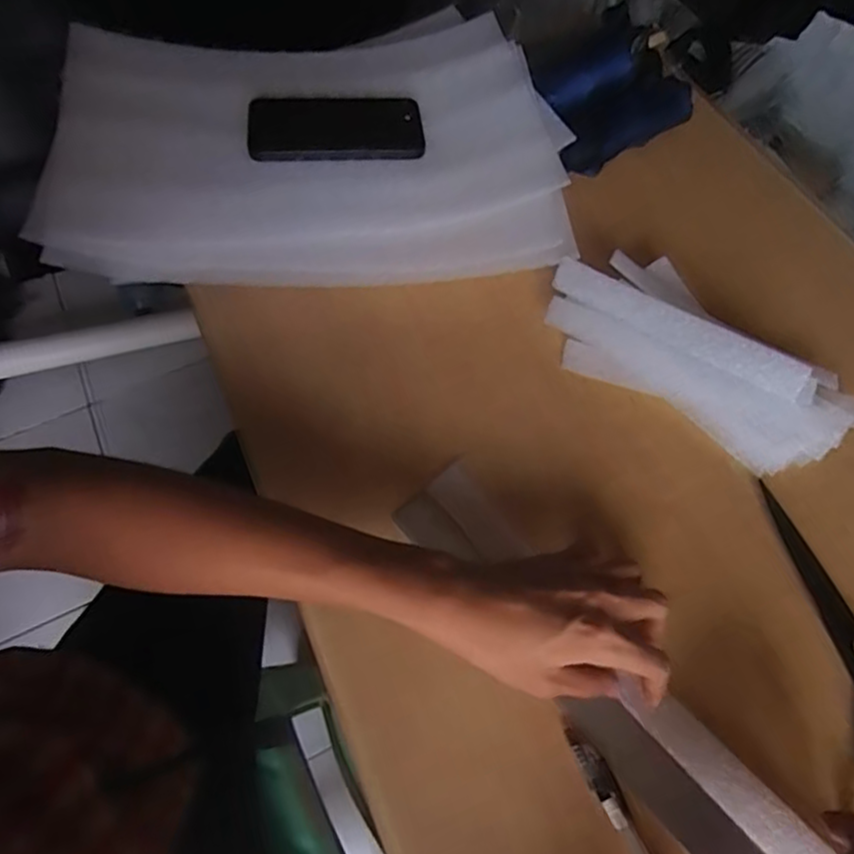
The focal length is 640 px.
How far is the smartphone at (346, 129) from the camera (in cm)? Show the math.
Edge pixels: (247, 129), (423, 129)
Actual span across the view: about 15.7 cm
Span in the image = 423 - 247 = 176 px
Depth = focal length * actual span / span in the image = 640 * 15.7 / 176 = 57.1 cm
